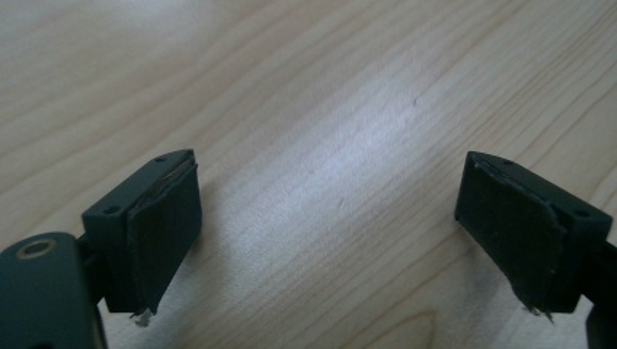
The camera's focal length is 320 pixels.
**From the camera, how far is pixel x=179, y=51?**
12.7 cm

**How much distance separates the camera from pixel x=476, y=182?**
8.5 cm

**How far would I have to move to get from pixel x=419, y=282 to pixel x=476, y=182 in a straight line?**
3.5 cm

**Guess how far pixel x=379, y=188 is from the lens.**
10.8 cm

